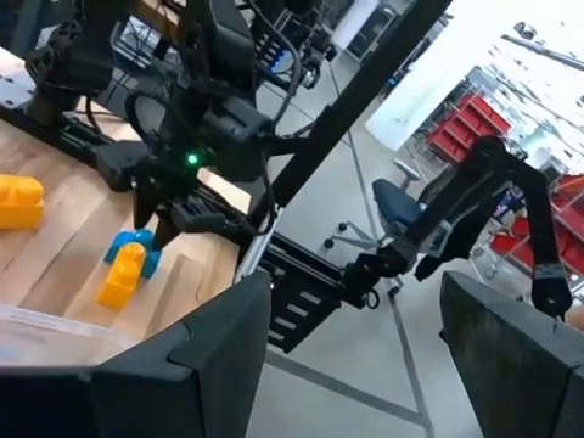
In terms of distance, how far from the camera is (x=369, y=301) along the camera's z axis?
796 millimetres

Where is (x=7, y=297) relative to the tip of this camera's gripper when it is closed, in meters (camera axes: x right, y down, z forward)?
(-0.310, 0.061, 0.317)

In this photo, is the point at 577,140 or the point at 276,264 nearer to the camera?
the point at 276,264

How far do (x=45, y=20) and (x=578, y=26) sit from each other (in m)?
5.248

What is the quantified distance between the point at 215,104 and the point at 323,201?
9.420ft

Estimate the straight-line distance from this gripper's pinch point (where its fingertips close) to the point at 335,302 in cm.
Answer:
69.1

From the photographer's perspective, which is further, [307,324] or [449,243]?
[449,243]

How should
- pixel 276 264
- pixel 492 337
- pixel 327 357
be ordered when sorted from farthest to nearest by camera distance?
pixel 327 357
pixel 276 264
pixel 492 337

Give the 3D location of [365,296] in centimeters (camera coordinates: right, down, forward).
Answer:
(15.1, 15.8, 79.4)

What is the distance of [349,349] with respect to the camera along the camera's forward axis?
207.0 cm

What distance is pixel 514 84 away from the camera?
4.929 m

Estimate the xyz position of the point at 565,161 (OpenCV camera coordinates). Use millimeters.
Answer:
(3246, -688, 4409)

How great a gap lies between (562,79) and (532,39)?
720mm

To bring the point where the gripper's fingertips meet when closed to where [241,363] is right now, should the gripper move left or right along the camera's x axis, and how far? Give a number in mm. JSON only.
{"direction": "left", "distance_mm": 29}

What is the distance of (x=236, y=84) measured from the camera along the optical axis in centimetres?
42.8

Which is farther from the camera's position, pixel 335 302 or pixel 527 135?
pixel 527 135

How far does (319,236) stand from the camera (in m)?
2.802

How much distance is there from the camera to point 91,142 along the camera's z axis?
0.662m

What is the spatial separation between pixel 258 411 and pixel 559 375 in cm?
161.1

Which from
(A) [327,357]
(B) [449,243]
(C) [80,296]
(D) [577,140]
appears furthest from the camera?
(D) [577,140]

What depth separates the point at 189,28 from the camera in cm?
40.7

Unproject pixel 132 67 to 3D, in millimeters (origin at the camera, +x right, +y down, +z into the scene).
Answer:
(-962, -917, 2464)

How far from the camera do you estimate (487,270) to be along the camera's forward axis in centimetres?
419.3

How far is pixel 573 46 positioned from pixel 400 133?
2205mm

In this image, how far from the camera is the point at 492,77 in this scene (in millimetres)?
5104

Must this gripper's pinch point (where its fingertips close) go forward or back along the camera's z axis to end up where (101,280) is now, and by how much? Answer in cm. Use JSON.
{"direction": "forward", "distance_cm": 39.4}
